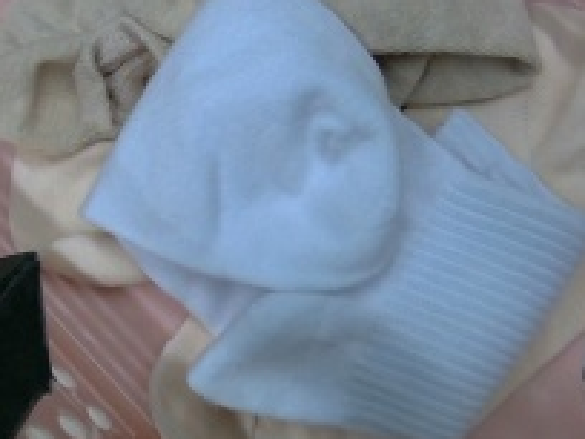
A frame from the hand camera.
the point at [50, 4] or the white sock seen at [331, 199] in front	the white sock seen at [331, 199]
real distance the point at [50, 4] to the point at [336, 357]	0.147 m
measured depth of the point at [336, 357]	0.155 m
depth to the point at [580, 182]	0.180 m
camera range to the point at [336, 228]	0.152 m
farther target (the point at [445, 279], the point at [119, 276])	the point at [119, 276]
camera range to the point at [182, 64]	0.159 m
